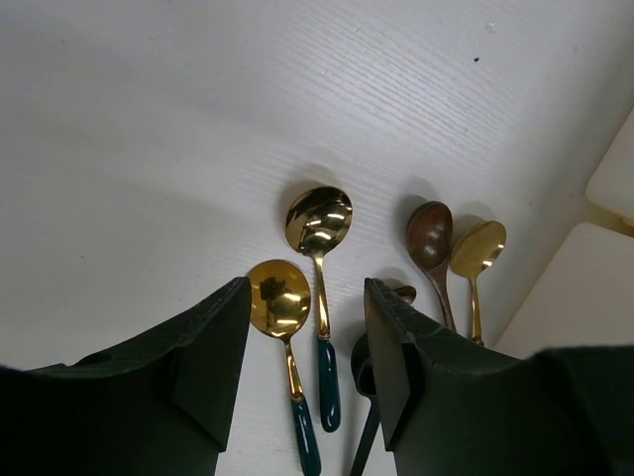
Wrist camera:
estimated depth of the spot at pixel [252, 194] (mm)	209
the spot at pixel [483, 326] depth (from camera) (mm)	292
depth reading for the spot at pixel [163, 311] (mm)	221
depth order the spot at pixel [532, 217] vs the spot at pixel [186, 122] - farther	spot at pixel [532, 217]
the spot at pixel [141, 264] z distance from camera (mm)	208
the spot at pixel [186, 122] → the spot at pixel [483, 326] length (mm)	247
